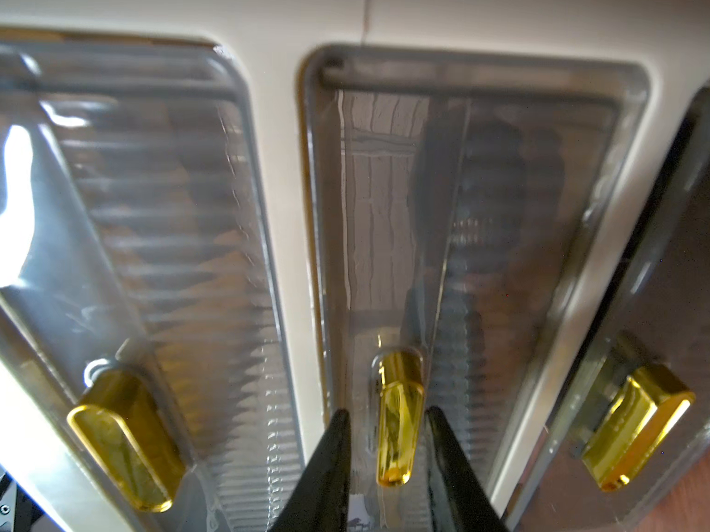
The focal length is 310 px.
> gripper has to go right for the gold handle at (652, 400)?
Yes.
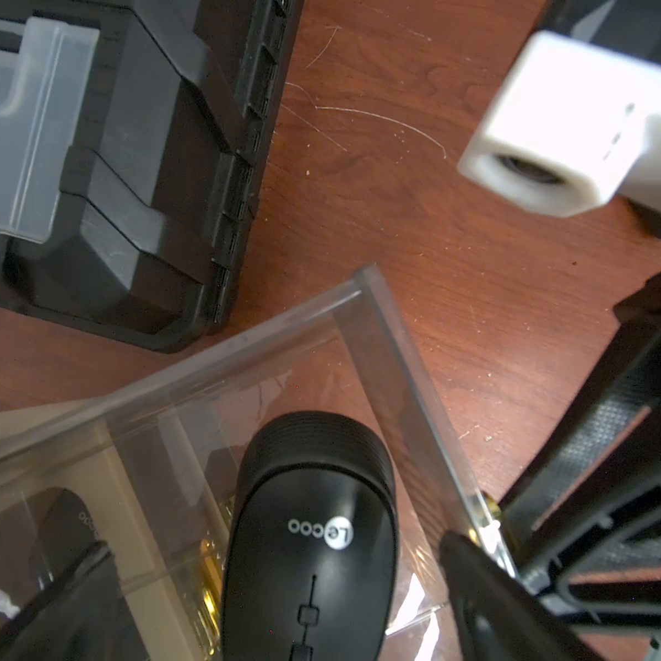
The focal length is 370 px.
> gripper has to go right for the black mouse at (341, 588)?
Yes.
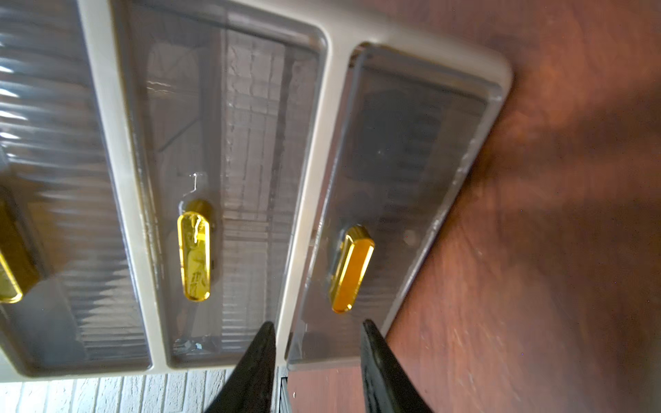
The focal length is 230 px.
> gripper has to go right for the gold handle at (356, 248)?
Yes.
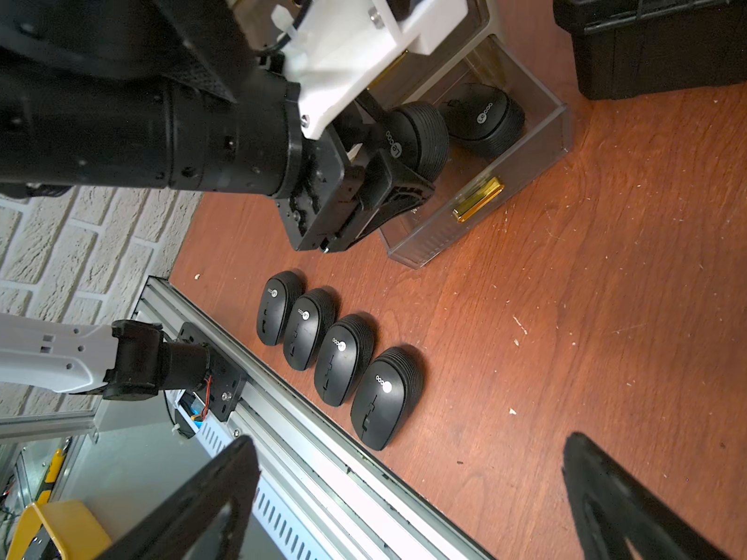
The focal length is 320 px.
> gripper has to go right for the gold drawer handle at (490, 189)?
Yes.
